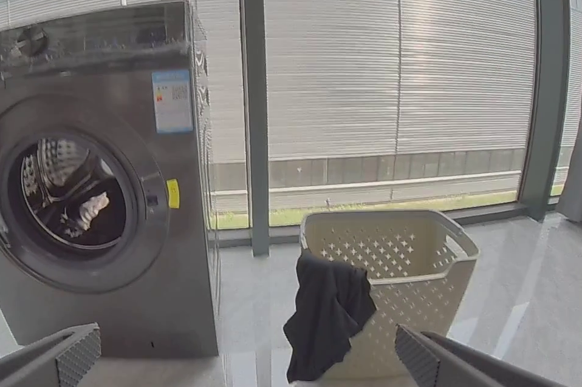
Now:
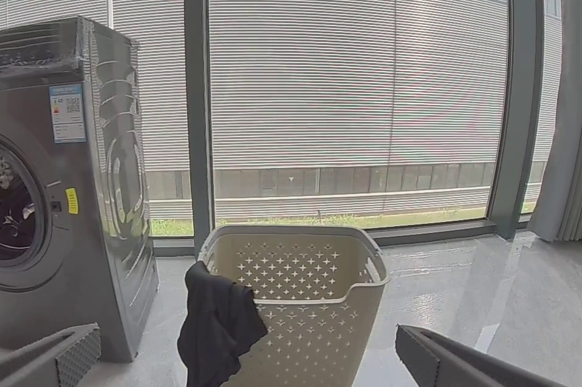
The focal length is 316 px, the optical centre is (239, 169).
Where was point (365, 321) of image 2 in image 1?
[458, 294]
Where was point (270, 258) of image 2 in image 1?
[352, 242]
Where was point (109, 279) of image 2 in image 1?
[206, 273]
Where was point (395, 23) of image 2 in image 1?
[437, 15]
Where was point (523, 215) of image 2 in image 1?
[552, 197]
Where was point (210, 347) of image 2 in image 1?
[332, 330]
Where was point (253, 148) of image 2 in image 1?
[306, 137]
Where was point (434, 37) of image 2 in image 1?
[471, 28]
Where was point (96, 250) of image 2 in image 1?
[198, 244]
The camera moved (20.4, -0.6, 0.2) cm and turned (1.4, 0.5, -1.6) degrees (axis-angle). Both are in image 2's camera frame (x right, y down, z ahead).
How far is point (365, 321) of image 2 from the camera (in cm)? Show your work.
Same point in image 1: (458, 294)
Lens distortion: too large to triangulate
Depth by eye ≈ 54.9 cm
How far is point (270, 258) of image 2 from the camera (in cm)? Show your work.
Same point in image 1: (352, 242)
Lens distortion: too large to triangulate
Depth by eye ≈ 79.3 cm
